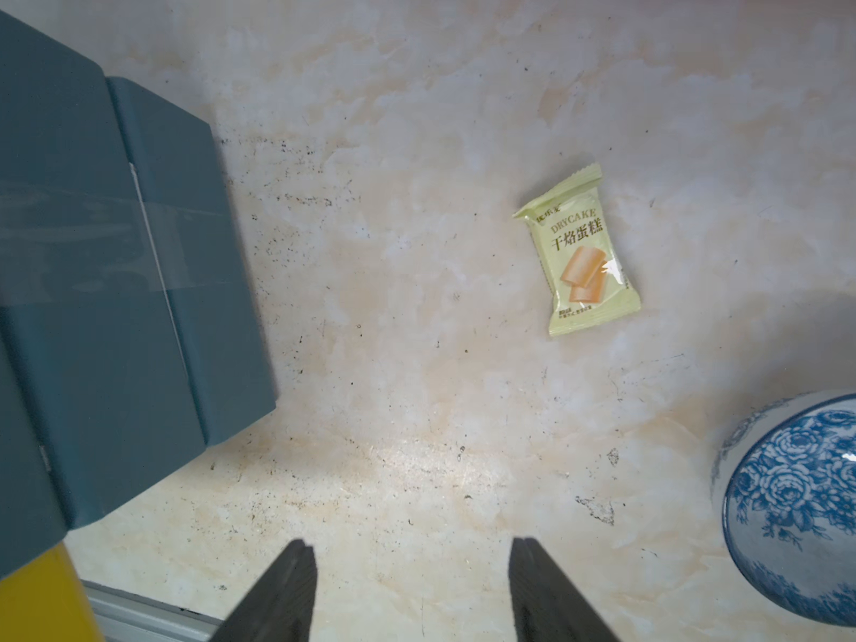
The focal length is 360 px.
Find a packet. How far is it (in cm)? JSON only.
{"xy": [594, 295], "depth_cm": 21.8}
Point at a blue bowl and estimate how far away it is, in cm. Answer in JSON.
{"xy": [830, 491], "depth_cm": 20.8}
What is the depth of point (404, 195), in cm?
24.5
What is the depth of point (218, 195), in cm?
25.5
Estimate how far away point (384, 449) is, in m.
0.281
